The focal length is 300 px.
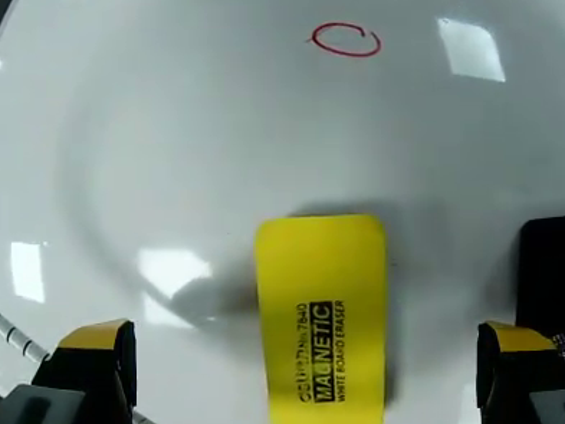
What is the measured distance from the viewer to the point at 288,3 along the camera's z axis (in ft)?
0.471

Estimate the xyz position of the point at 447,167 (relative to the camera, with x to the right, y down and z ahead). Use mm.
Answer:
(81, -21, 132)

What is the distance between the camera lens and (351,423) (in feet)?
0.344

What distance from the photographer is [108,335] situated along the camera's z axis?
7.5 centimetres

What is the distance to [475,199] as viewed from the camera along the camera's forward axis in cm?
13.0

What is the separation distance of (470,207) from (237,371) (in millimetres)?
142

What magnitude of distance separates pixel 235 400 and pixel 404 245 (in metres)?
0.117

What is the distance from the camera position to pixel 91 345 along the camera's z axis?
6.8 centimetres

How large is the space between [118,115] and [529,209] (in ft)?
0.778

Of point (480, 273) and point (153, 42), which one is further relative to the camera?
point (153, 42)

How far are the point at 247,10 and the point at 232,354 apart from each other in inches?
7.28

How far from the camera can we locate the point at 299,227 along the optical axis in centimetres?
11.2

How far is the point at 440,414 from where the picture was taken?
0.124 m

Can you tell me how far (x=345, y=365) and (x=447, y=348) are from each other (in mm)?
63

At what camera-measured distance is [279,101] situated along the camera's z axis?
0.141 m

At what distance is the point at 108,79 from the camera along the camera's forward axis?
0.152 metres

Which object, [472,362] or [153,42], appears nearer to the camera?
[472,362]

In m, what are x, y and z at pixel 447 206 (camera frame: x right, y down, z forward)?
(0.079, -0.002, 0.131)

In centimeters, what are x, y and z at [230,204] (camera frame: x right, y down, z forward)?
(-2.4, -0.3, 14.1)

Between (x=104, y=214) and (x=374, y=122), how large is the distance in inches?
5.91
